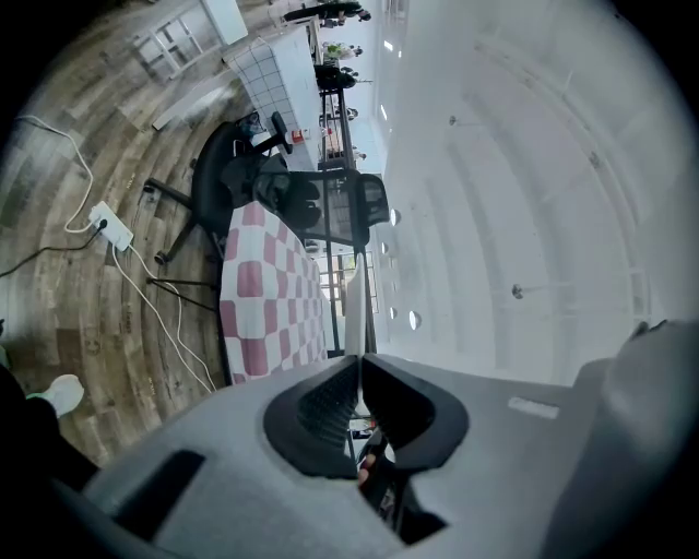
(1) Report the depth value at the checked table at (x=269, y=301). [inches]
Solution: It's about 16.4in away.
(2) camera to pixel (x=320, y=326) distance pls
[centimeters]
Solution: Pixel (x=320, y=326) sits about 91.0cm away.
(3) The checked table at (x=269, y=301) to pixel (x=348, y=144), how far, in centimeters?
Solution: Looks like 161.0cm.
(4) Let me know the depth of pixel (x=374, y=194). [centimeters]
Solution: About 100.2cm.
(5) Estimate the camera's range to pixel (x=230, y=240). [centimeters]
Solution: Estimated at 38.0cm.
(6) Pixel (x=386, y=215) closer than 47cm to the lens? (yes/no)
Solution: No.
